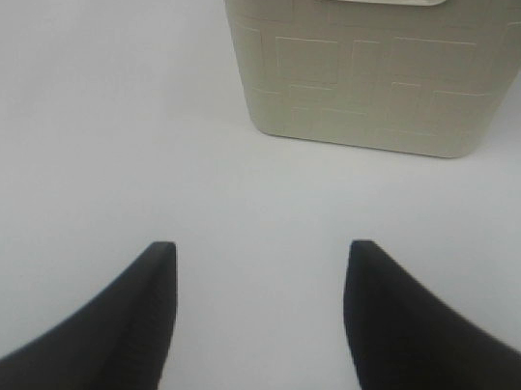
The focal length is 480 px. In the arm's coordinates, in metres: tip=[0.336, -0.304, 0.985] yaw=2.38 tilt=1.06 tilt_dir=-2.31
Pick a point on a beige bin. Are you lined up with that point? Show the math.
Beige bin: at (366, 80)
Where the gripper would land if it went straight down: below the image
Error right in the image ≈ 0.083 m
Error up in the image ≈ 0.233 m
Image right, in the arm's axes = (cos(yaw), sin(yaw)) = (cos(2.38), sin(2.38)) = (-0.724, 0.690)
Image up, in the arm's axes = (-sin(yaw), cos(yaw)) = (-0.690, -0.724)
Move = error right × image right + error up × image up = 0.083 × (-0.724, 0.690) + 0.233 × (-0.690, -0.724) = (-0.221, -0.111) m
New position = tip + move = (0.336, -0.304) + (-0.221, -0.111) = (0.115, -0.415) m
Distance to move = √((-0.221)² + (-0.111)²) = 0.247 m
Lined up (within 0.02 m)? 0.247 ≥ 0.02, so no
